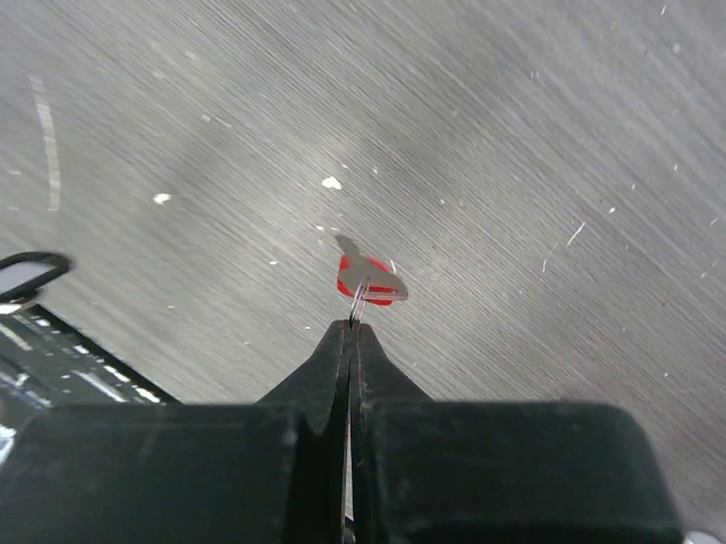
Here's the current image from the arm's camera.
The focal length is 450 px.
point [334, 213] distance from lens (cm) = 27
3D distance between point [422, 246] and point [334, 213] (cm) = 6
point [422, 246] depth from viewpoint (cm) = 28
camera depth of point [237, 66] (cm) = 25
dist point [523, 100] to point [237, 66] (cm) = 16
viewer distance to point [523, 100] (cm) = 25
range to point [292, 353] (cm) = 30
